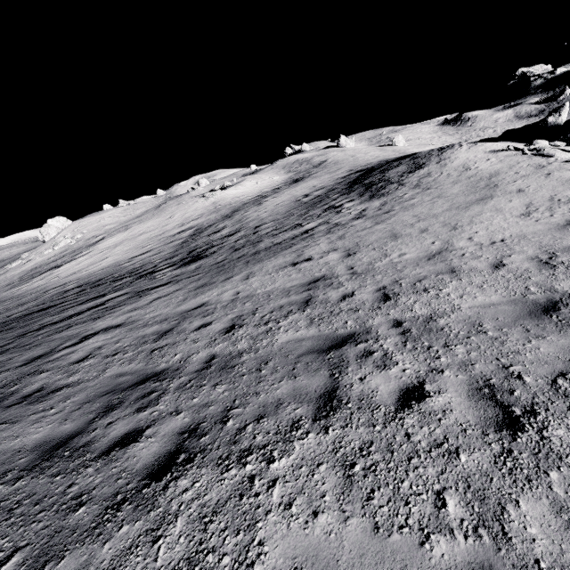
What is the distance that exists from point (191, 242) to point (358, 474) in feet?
78.8

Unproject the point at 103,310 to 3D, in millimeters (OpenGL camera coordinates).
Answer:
(-7805, -1093, -12273)

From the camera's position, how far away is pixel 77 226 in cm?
4541

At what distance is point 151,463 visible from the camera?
3566mm

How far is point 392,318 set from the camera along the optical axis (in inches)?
249

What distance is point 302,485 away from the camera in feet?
9.62

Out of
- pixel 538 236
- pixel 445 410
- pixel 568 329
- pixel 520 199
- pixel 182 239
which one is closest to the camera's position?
pixel 445 410

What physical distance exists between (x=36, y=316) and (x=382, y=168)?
27.7m

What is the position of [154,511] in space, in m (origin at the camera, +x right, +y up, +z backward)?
(-1.33, -2.31, -2.90)

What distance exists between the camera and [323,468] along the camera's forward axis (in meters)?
3.08

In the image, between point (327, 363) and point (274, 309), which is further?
point (274, 309)

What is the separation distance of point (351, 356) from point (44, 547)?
4421 millimetres

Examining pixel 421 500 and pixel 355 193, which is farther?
pixel 355 193

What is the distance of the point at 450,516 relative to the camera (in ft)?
8.14

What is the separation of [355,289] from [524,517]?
239 inches

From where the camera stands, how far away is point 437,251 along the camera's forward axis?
31.2ft

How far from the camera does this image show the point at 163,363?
6.55 metres

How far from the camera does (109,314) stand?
11.4m

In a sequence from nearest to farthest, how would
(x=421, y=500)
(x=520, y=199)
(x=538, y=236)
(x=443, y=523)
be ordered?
1. (x=443, y=523)
2. (x=421, y=500)
3. (x=538, y=236)
4. (x=520, y=199)

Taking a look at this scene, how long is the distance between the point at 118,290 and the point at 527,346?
17017 millimetres

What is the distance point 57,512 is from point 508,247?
11.4 metres

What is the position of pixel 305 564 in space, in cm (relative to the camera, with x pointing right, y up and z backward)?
(16, -225, -230)

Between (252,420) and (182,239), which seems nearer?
(252,420)
